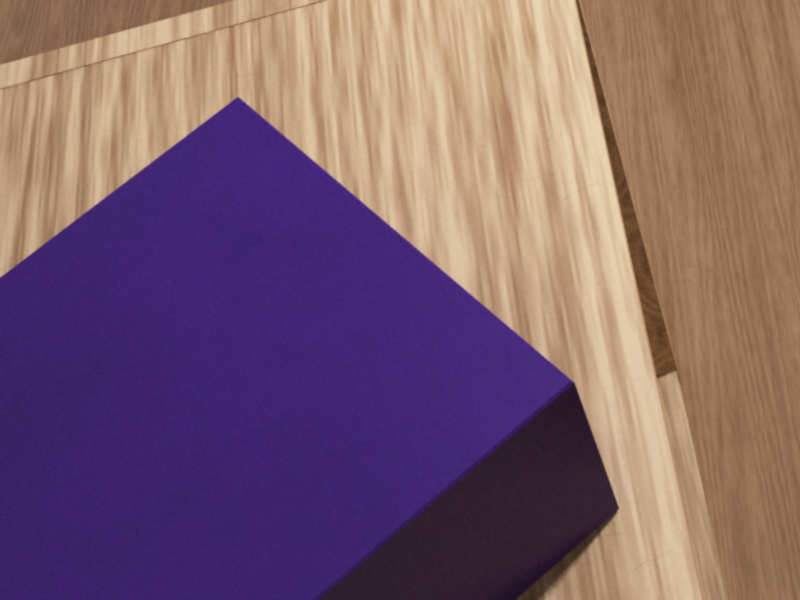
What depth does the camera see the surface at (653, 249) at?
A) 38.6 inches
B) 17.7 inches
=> A
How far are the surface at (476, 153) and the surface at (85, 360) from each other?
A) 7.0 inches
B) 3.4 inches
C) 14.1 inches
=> A
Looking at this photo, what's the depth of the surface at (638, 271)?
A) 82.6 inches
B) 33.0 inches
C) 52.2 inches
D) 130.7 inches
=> B
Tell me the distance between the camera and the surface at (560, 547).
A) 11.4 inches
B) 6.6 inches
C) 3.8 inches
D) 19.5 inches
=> D
